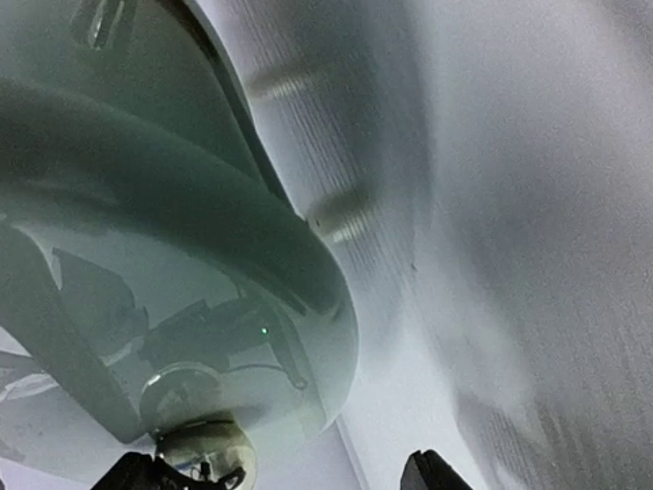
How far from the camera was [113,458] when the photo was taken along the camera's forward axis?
0.303 ft

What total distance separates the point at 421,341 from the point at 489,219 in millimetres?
59

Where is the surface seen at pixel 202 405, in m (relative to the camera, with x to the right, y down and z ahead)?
(-0.024, 0.031, 0.085)

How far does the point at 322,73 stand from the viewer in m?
0.11

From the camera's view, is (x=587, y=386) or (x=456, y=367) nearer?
(x=587, y=386)

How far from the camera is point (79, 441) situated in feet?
0.28

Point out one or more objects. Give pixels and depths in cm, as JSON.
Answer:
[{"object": "drawer knob", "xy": [207, 463], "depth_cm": 8.6}]

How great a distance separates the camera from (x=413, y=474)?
92 mm

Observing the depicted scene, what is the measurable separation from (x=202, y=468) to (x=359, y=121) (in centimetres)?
8.1

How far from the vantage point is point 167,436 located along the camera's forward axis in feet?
0.29

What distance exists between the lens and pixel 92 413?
7.8 centimetres

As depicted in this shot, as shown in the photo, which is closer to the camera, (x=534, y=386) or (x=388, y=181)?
(x=534, y=386)

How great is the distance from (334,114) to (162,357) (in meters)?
0.07

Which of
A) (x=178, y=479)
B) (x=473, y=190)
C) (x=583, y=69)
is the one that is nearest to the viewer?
(x=583, y=69)

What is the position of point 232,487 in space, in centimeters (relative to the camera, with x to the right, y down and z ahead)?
(-1.9, 5.1, 8.7)

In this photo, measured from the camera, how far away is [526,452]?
74 millimetres

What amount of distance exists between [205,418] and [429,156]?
0.218ft

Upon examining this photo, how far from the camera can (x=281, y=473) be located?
1.633 ft
